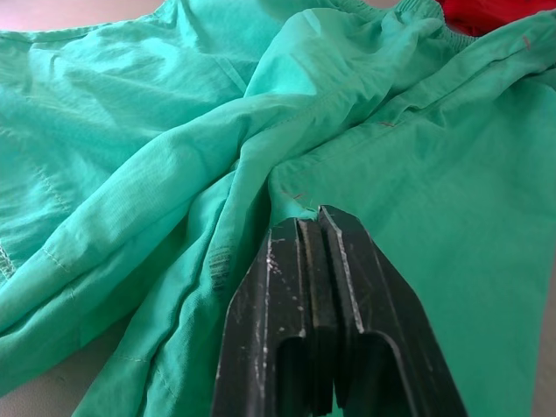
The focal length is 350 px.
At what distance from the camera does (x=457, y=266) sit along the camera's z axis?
0.15 metres

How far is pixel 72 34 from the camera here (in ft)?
0.75

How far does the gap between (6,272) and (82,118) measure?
0.08m

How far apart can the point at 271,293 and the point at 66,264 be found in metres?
0.07

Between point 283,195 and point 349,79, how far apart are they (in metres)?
0.08

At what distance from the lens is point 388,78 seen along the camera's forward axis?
17.9 centimetres

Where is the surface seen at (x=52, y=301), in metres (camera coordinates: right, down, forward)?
(-0.061, 0.025, 0.093)

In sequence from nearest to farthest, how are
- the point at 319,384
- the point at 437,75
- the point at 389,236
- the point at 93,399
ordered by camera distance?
1. the point at 319,384
2. the point at 93,399
3. the point at 389,236
4. the point at 437,75

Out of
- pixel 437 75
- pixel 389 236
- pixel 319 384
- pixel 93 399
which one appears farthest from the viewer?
pixel 437 75

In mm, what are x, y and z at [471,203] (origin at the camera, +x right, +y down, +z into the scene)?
(96, -2, 170)

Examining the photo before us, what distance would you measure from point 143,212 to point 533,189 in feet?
0.65

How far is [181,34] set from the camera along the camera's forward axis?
9.15 inches

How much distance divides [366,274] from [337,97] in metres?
0.10

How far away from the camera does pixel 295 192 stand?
0.390 feet

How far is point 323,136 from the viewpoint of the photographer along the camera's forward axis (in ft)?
0.48

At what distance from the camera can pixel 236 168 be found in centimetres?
11.0

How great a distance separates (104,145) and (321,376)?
14.5 centimetres

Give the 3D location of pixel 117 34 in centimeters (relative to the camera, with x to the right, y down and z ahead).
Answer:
(-10.8, -11.7, 23.0)

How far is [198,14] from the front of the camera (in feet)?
0.78

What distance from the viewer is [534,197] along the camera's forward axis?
18.2 centimetres

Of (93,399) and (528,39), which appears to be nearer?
(93,399)

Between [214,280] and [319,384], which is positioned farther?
[214,280]
